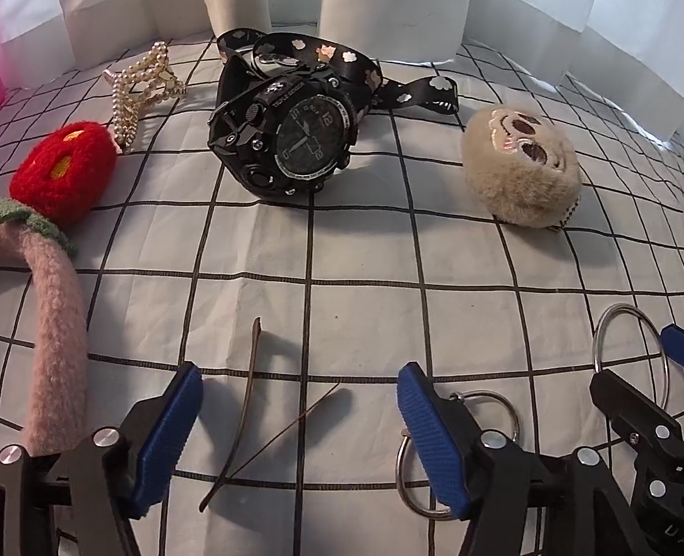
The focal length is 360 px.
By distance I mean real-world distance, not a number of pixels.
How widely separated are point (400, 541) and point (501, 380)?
0.236 ft

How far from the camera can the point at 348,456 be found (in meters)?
0.110

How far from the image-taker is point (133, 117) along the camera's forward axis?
17.7cm

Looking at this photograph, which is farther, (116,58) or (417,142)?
(116,58)

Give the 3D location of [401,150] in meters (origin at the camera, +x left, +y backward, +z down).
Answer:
(-0.034, -0.185, -0.069)

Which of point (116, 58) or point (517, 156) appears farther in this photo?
point (116, 58)

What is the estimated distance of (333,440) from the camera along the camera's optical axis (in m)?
0.112

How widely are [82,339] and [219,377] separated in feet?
0.187

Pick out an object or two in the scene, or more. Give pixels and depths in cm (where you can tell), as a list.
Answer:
- black patterned lanyard (347, 60): 18.2 cm
- small silver ring (503, 402)
- beige plush pouch (520, 175): 13.5 cm
- thin brown hair clip (249, 388): 11.6 cm
- pink fuzzy headband (52, 325): 9.4 cm
- black watch (301, 141): 13.9 cm

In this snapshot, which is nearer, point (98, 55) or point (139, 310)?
point (139, 310)

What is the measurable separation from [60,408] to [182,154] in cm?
14.2

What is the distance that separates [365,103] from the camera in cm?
18.1

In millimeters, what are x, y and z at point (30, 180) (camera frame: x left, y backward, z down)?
(144, -113, -47)

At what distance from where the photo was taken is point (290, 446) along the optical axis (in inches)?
4.32

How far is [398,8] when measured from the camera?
0.195 metres

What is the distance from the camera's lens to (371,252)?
0.150 metres

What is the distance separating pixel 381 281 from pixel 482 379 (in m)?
0.057

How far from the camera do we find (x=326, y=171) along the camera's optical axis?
15.5 cm
